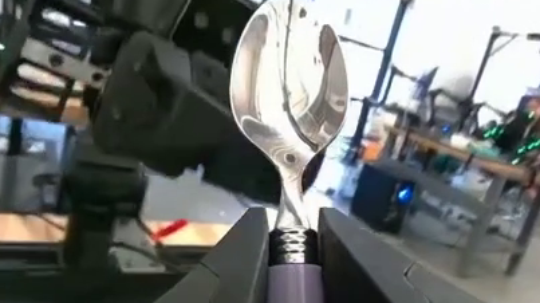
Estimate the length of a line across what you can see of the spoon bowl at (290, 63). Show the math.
True size ≈ 3.1 cm
Edges: (242, 131), (343, 59)
Size in the image = sqrt((343 - 242)^2 + (131 - 59)^2) = 124 px
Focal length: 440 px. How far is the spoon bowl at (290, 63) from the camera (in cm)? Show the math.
Depth = focal length * true size / size in the image = 440 * 3.1 / 124 = 11.0 cm
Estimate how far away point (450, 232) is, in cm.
346.9
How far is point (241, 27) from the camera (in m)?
0.26
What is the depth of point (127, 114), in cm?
20.8
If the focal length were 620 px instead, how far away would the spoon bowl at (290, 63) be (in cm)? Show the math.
Depth = focal length * true size / size in the image = 620 * 3.1 / 124 = 15.5 cm
